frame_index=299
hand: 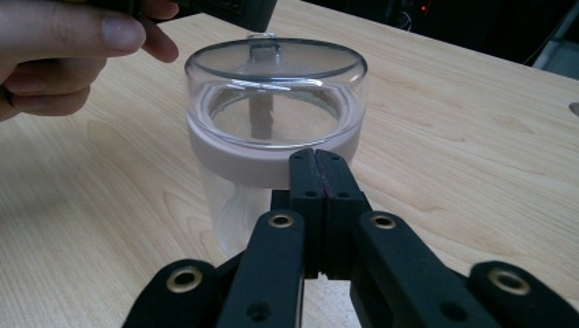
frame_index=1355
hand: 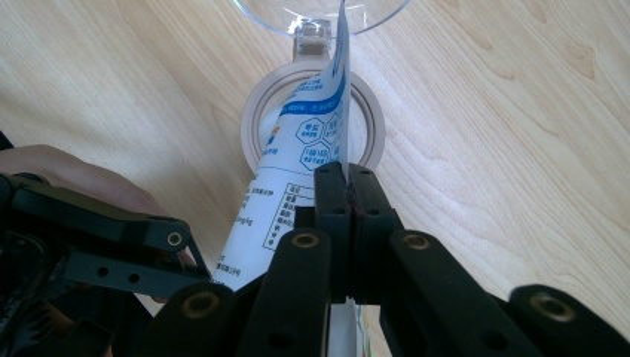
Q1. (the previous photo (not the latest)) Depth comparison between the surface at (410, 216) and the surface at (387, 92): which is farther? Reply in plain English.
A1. Ranking the surface at (410, 216) and the surface at (387, 92) by depth, the farther comes out as the surface at (387, 92).

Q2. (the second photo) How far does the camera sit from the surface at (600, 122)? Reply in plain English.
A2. The camera depth at the surface at (600, 122) is 29.2 cm.

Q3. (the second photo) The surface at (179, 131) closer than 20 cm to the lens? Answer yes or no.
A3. No.

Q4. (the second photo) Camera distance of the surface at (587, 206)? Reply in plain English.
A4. The z-distance from the camera to the surface at (587, 206) is 28.9 cm.

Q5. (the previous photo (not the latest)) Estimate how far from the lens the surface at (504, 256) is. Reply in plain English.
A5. The surface at (504, 256) appears at a camera distance of 18.6 cm.

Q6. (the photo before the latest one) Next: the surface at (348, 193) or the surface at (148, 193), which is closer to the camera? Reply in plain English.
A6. Between the surface at (348, 193) and the surface at (148, 193), the lens is nearest to the surface at (348, 193).

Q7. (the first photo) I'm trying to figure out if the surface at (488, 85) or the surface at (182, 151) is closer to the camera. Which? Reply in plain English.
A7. Of the surface at (488, 85) and the surface at (182, 151), nearest the camera position is the surface at (182, 151).

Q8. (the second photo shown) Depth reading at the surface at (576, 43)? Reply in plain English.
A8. Along the camera's viewing axis, the surface at (576, 43) is 29.1 cm out.

